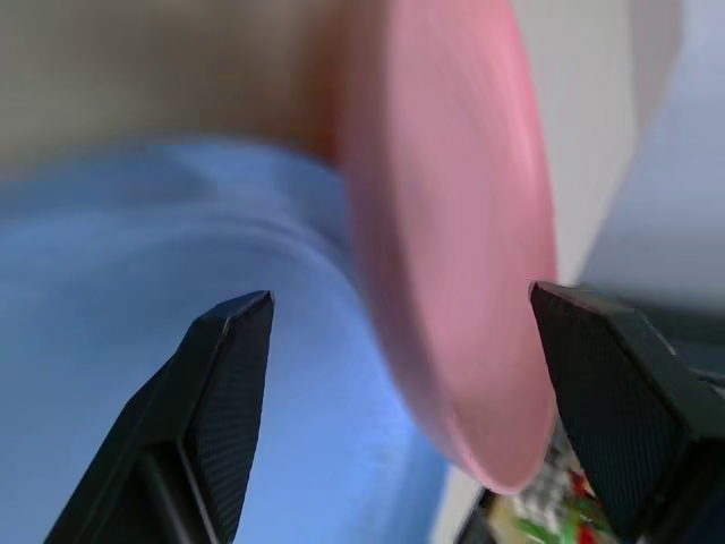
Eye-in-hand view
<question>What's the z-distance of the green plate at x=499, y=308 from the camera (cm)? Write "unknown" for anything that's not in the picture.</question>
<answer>unknown</answer>
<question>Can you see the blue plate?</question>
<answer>Yes.</answer>
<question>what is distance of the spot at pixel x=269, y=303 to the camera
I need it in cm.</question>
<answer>9.7</answer>
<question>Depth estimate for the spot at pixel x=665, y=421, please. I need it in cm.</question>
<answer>6.1</answer>
